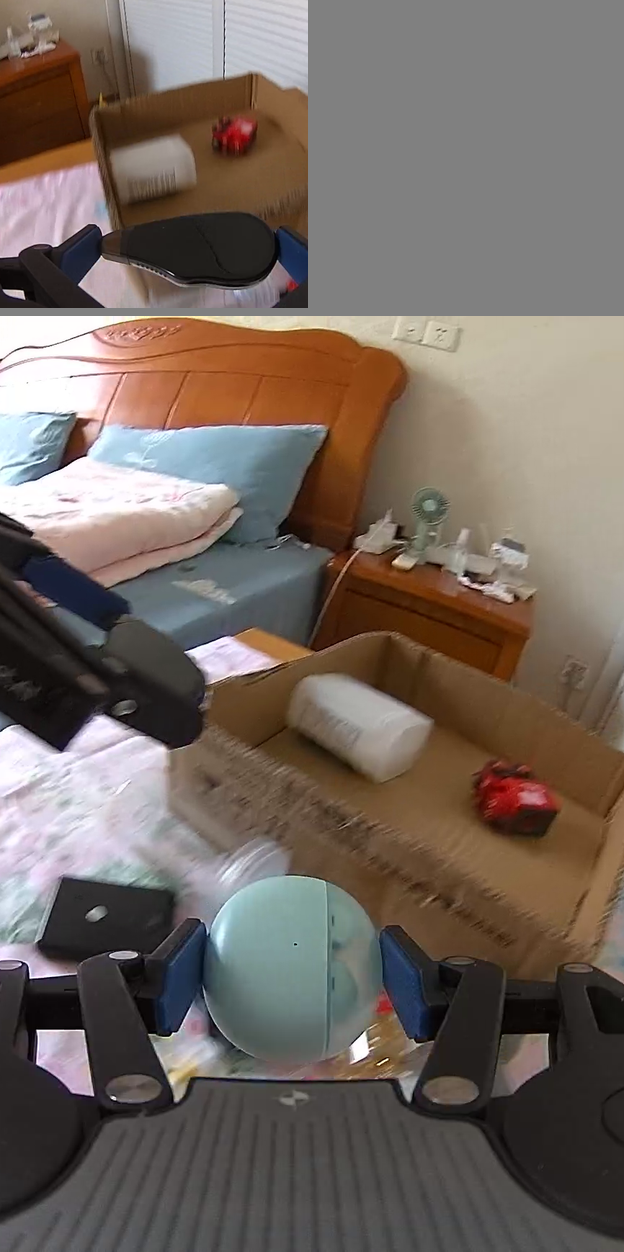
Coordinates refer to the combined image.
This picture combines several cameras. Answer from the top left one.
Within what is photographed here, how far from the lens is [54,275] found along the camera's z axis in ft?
0.27

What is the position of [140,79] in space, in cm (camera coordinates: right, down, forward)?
(-7.2, -37.2, 151.5)

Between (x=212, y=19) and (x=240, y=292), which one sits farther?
(x=212, y=19)

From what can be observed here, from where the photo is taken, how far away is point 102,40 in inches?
58.41

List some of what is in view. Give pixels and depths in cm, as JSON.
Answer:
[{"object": "black mouse", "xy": [192, 251], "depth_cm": 13.7}]

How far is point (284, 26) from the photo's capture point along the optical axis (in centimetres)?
60.7

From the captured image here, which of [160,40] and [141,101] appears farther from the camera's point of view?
[160,40]

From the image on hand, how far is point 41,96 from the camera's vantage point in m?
1.06

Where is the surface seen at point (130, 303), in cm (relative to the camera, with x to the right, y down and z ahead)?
(-2.4, 13.5, 25.5)

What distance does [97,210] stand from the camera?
1.156ft

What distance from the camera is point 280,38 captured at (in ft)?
2.08

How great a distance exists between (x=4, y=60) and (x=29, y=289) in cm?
125.4

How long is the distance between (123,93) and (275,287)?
1533 mm

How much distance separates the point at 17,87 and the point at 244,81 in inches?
33.00

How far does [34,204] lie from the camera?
371 millimetres

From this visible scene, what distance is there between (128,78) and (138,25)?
1.202 ft

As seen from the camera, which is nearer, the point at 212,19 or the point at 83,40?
the point at 212,19

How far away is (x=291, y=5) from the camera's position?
564 mm
